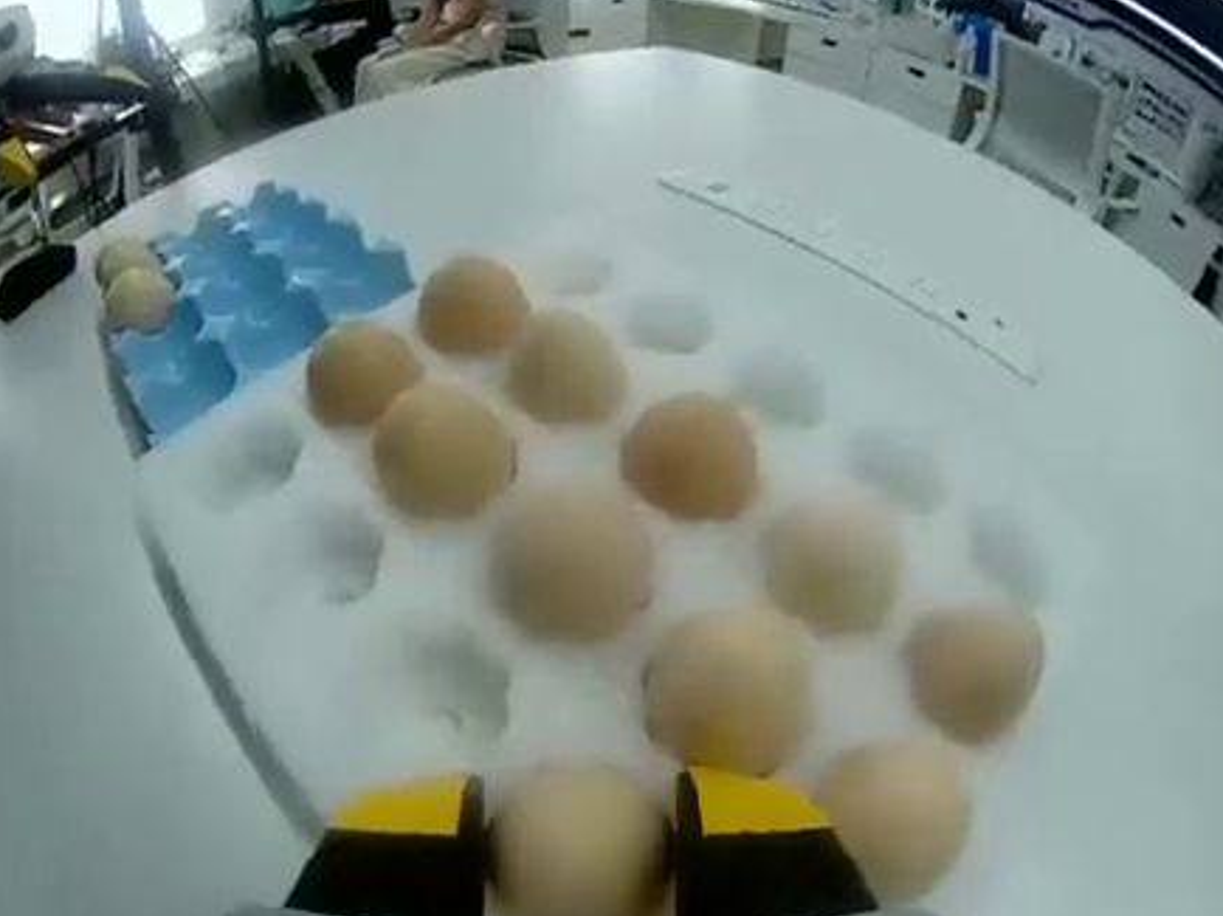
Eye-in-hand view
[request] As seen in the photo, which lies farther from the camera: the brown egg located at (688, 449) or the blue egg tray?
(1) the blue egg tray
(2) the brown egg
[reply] (1) the blue egg tray
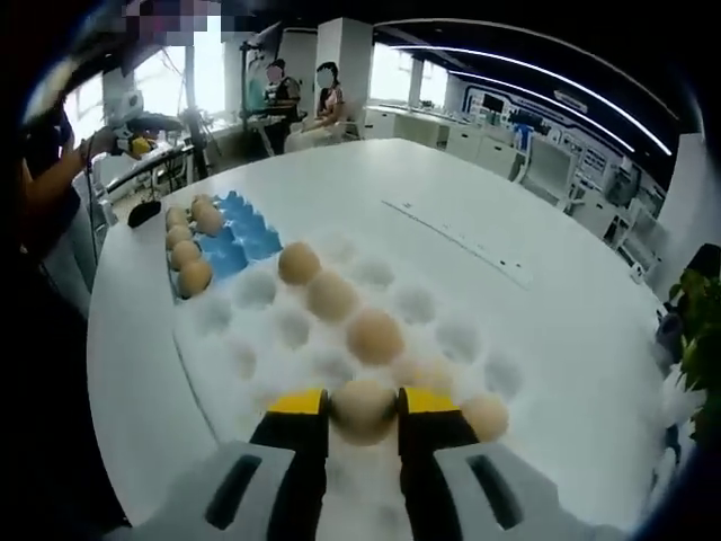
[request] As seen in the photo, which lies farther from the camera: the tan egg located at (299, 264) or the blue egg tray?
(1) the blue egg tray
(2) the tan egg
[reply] (1) the blue egg tray
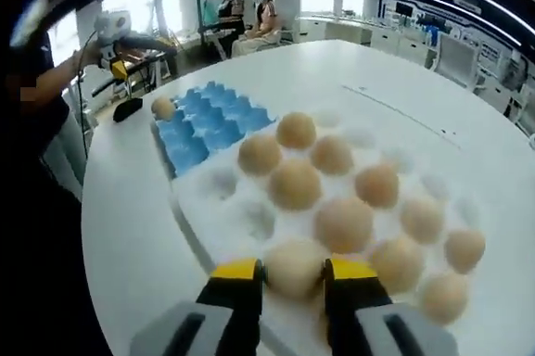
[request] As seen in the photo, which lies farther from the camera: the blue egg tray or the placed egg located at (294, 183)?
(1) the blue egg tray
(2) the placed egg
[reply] (1) the blue egg tray
